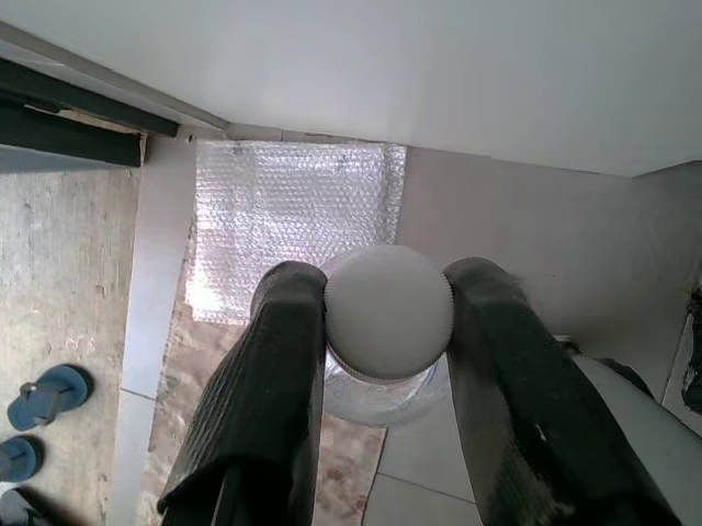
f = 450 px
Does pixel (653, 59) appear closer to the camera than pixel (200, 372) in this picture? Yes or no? yes
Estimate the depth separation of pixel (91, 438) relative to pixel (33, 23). 55.0 cm
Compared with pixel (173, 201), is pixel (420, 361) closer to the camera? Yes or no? yes
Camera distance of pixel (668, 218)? 56.7 cm
